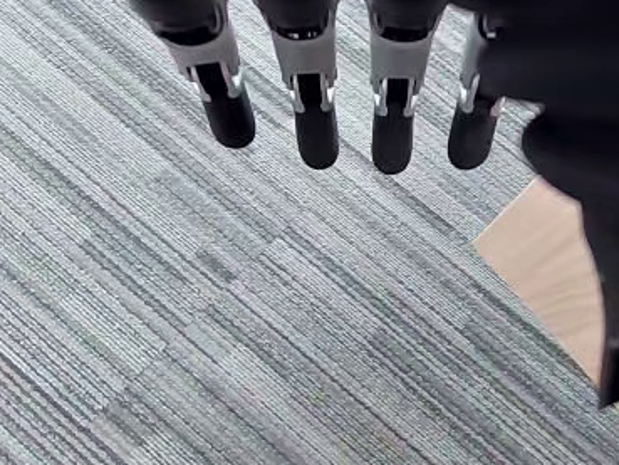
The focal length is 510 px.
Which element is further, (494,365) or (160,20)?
(494,365)

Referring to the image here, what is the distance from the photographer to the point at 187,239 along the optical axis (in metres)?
0.561

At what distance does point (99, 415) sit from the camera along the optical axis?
1.615 feet

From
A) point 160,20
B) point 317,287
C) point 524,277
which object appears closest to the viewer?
point 160,20

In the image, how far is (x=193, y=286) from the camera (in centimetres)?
54.2

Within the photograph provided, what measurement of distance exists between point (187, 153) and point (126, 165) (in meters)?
0.064

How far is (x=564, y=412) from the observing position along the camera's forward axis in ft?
1.642

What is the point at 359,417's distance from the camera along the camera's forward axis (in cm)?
49.6

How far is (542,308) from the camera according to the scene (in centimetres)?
46.5

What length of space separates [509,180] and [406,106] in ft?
1.584

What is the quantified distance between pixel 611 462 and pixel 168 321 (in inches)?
18.74

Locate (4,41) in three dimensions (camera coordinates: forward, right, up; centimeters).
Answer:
(65.0, -34.6, 22.0)

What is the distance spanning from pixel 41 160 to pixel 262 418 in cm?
36.3

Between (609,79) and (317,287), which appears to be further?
(317,287)

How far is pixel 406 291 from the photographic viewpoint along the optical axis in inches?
21.49

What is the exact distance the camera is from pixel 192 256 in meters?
0.554

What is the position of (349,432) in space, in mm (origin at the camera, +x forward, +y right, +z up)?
(491, 41, -195)

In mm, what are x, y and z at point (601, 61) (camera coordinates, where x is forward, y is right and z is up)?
(45, 27, 16)

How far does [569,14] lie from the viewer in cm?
4.5

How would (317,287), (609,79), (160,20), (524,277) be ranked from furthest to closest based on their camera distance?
(317,287) > (524,277) > (160,20) > (609,79)

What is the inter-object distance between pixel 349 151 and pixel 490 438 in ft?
1.161

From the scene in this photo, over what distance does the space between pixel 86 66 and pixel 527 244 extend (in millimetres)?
533

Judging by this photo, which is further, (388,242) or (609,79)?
(388,242)
